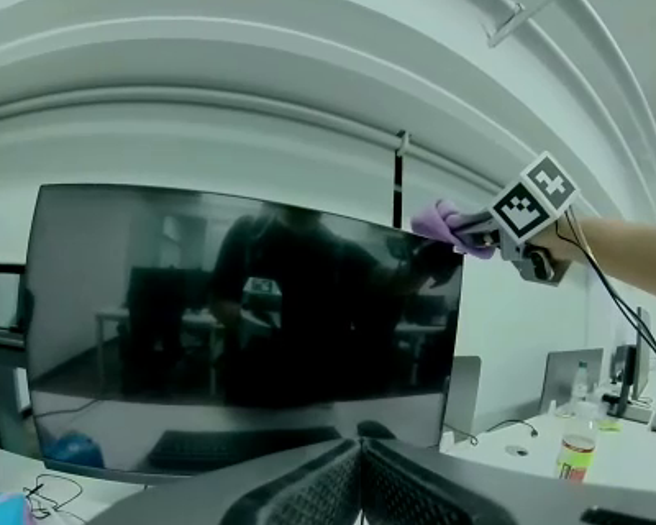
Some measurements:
[request] Let me know the depth of the dark monitor at x=240, y=337.
(a) 0.29 m (b) 0.41 m (c) 0.20 m
[reply] a
[request] Give me the depth of the surface at x=235, y=309.
(a) 0.44 m (b) 0.29 m
[reply] b
[request] Depth difference? the surface at x=546, y=337 vs. the surface at x=215, y=146.
(a) 0.48 m (b) 0.29 m
[reply] b
[request] So how far is the surface at x=235, y=309 from the surface at x=296, y=189?
(a) 0.29 m (b) 1.35 m (c) 0.63 m (d) 2.93 m
[reply] c
[request] Distance of the surface at x=351, y=324 from the lens?
(a) 0.51 m (b) 0.33 m
[reply] b
